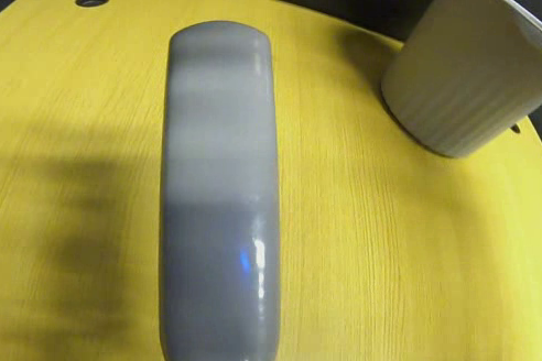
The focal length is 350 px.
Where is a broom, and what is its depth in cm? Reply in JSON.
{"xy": [218, 214], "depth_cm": 10.4}
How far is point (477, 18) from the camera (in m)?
0.216
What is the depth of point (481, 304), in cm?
29.7
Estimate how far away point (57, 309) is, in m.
0.223
